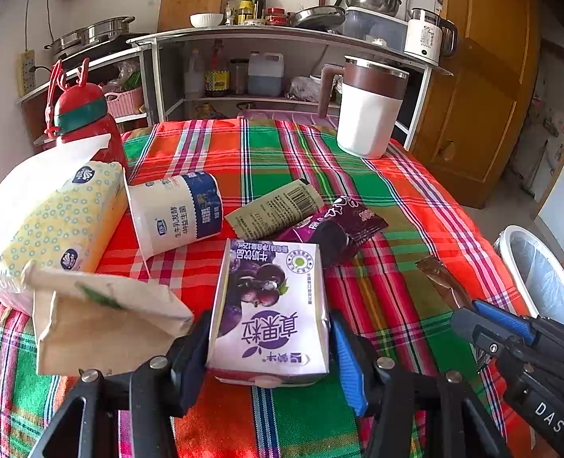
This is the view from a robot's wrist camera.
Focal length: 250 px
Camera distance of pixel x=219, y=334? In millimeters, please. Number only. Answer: 92
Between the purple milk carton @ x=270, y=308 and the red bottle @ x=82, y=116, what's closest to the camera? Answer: purple milk carton
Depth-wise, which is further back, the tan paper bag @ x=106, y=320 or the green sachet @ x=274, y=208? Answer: green sachet
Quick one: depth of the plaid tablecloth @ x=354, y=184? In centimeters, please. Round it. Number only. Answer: 25
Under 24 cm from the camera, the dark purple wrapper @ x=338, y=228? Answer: yep
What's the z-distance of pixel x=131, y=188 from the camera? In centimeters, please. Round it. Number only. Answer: 12
